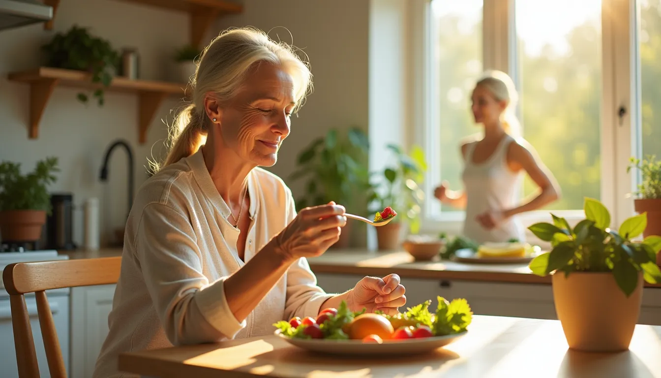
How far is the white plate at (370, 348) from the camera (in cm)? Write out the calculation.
Opposite edges: (275, 333), (464, 335)
Actual size ≈ 27.7 cm
Size in the image = √((464 − 275)² + (335 − 333)²) = 189 px
Focal length ≈ 700 px
Depth = focal length × actual size / size in the image = 700 × 27.7 / 189 = 102.6 cm
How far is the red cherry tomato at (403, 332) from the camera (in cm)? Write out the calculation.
Opposite edges: (392, 335), (412, 334)
Actual size ≈ 3.1 cm
Size in the image = √((412 − 392)² + (335 − 334)²) = 20 px
Depth = focal length × actual size / size in the image = 700 × 3.1 / 20 = 108.5 cm
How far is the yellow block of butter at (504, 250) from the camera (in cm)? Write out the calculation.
Opposite edges: (477, 249), (530, 249)
Actual size ≈ 19.8 cm
Size in the image = 530 − 477 = 53 px
Depth = focal length × actual size / size in the image = 700 × 19.8 / 53 = 261.5 cm
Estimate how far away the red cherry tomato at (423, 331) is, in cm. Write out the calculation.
Opposite edges: (412, 335), (432, 333)
Actual size ≈ 3.2 cm
Size in the image = √((432 − 412)² + (335 − 333)²) = 20 px
Depth = focal length × actual size / size in the image = 700 × 3.2 / 20 = 112.0 cm
